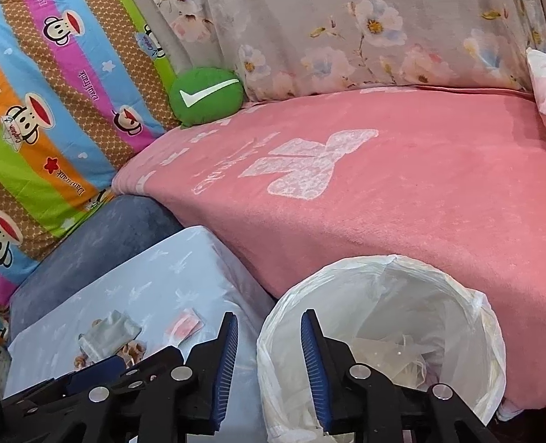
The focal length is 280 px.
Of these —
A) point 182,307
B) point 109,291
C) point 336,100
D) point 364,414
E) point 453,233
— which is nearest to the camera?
point 364,414

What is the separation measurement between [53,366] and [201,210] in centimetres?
46.6

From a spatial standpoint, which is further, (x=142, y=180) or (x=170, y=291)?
(x=142, y=180)

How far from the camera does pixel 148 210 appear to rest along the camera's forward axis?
82.7cm

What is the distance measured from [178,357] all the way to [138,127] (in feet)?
3.93

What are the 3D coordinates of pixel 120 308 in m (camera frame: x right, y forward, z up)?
(-0.277, 0.425, -0.150)

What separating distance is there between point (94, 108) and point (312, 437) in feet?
4.08

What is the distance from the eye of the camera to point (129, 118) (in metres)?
1.04

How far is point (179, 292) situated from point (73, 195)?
0.86 meters

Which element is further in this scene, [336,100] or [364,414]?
[336,100]

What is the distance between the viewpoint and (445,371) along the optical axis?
26.0cm

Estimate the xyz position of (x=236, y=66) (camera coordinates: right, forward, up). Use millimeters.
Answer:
(-162, 1124, 721)

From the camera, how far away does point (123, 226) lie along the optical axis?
0.79 m

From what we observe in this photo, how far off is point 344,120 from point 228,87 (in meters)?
0.75

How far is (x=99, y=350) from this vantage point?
319mm

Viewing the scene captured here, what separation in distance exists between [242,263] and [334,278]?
29.4 centimetres

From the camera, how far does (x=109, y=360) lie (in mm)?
168

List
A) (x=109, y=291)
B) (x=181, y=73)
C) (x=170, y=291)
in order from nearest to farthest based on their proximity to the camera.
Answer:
(x=170, y=291) < (x=109, y=291) < (x=181, y=73)

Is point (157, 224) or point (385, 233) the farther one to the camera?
point (157, 224)

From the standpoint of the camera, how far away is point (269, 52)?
3.138 feet

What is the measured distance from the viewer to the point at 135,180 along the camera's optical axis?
89.1cm

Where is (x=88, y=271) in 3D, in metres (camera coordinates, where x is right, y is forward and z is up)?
(-0.549, 0.681, -0.133)

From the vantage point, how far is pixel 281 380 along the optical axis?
10.30 inches
